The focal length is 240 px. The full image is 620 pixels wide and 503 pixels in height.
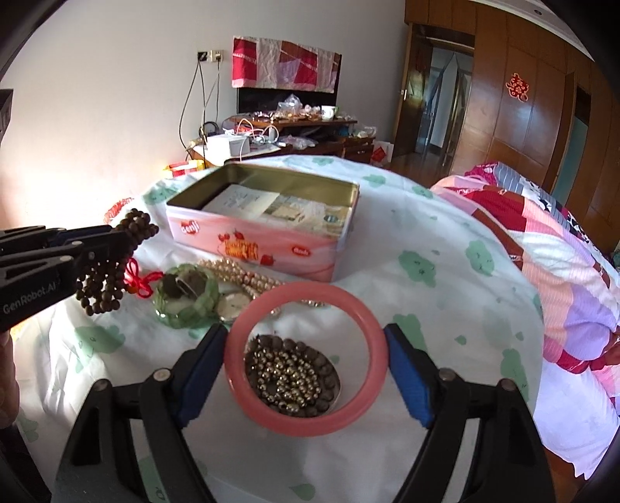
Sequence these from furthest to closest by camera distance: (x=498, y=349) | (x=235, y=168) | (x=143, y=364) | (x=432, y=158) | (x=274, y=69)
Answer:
(x=432, y=158), (x=274, y=69), (x=235, y=168), (x=498, y=349), (x=143, y=364)

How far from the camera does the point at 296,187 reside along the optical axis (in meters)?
0.33

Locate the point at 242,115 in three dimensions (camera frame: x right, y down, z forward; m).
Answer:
(-0.388, -0.955, 1.278)

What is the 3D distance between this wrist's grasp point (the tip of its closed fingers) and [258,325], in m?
0.06

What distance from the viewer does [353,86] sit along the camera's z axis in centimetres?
176.5

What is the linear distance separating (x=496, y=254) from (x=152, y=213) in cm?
48.9

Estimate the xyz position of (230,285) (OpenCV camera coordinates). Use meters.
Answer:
(-0.064, 0.019, 0.204)

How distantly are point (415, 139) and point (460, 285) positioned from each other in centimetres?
395.8

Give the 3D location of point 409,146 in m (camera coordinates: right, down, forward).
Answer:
(1.688, -1.846, 3.145)

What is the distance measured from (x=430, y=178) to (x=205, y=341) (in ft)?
10.27

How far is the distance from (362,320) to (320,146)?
159.6 cm

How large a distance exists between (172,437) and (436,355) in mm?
188

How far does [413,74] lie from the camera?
214.3 cm

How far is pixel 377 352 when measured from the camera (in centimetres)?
10.0

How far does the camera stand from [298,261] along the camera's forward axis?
21.2 cm

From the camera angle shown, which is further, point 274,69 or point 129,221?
point 274,69

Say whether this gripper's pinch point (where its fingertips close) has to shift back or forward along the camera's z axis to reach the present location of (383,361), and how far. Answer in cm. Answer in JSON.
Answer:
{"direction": "back", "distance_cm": 3.3}

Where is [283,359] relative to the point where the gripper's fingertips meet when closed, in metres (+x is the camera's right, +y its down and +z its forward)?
(-0.013, 0.025, 0.014)

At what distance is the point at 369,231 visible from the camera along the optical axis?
0.953 feet

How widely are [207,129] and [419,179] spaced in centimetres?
225.8

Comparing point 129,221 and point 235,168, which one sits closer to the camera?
point 129,221

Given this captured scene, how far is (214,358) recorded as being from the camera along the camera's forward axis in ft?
0.29

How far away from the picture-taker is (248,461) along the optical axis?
0.10 metres

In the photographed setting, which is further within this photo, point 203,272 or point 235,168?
point 235,168

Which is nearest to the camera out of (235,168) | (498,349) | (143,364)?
(143,364)

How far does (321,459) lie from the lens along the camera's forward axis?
0.10m

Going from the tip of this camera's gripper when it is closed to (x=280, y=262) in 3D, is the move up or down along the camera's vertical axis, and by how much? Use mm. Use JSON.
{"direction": "up", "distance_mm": 38}
